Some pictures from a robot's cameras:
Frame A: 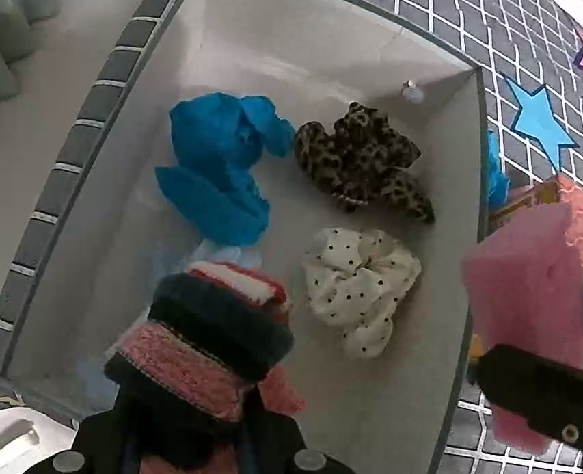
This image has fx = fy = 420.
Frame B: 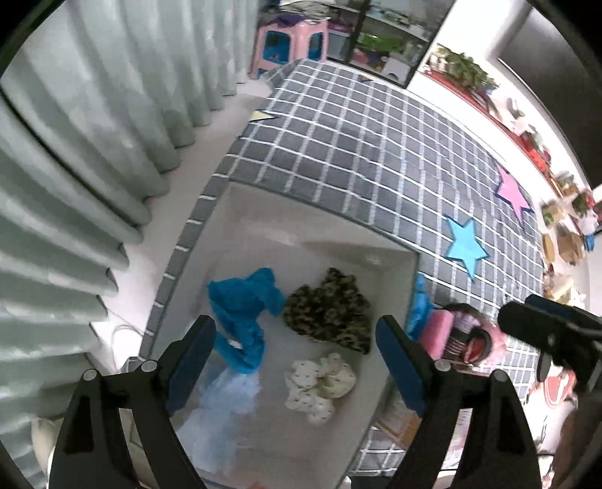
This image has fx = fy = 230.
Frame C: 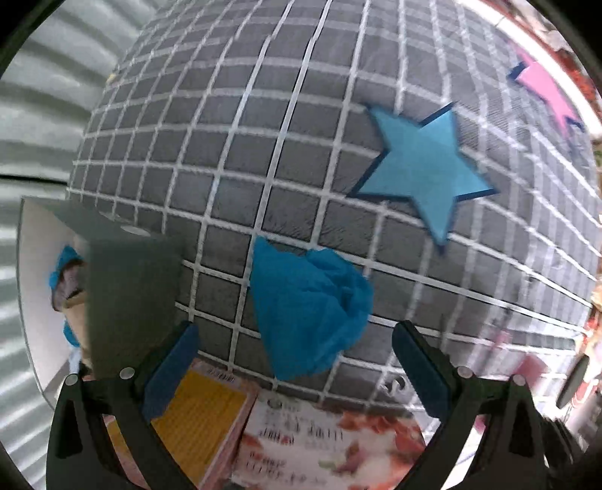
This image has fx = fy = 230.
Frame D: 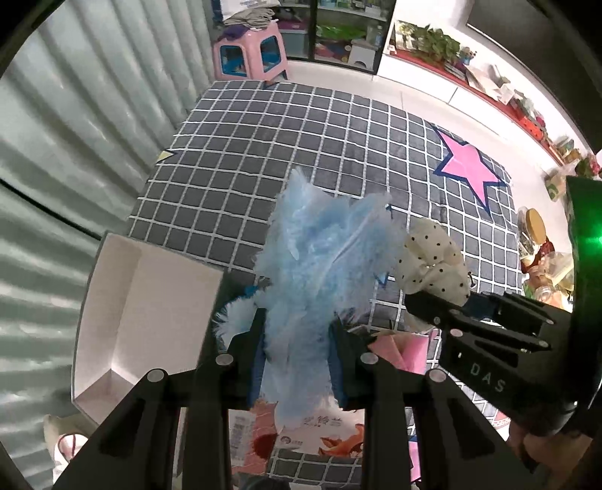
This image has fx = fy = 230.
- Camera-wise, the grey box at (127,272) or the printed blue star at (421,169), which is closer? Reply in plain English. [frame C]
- Checking the grey box at (127,272) against the printed blue star at (421,169), the one with less depth is the grey box.
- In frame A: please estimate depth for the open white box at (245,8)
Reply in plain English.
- The estimated depth of the open white box at (245,8) from the camera is 27.4cm.
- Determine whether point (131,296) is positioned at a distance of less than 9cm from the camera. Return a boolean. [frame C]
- False
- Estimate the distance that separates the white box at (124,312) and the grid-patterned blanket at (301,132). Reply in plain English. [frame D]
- Going straight from the white box at (124,312) to the grid-patterned blanket at (301,132) covers 45.0cm.
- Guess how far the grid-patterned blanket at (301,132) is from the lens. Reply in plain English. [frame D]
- Judging by eye, the grid-patterned blanket at (301,132) is 38.8cm from the camera.
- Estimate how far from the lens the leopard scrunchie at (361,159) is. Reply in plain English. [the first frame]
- The scene depth at the leopard scrunchie at (361,159) is 28.1cm.
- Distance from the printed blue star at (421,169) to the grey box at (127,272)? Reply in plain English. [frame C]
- The printed blue star at (421,169) lies at a distance from the grey box at (127,272) of about 21.1cm.
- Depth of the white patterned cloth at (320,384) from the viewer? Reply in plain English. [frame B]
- In camera coordinates, the white patterned cloth at (320,384) has a depth of 21.9cm.
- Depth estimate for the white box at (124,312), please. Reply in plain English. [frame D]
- Seen from the camera, the white box at (124,312) lies at a depth of 30.2cm.
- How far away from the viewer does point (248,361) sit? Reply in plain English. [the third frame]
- Point (248,361) is at a depth of 17.6cm.
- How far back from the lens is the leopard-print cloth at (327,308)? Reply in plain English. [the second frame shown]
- The leopard-print cloth at (327,308) sits 23.8cm from the camera.
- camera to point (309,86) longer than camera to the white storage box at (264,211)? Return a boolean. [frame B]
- True
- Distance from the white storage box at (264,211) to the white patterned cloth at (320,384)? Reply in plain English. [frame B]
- Measured point to point, the white patterned cloth at (320,384) and the white storage box at (264,211) are 19.6cm apart.
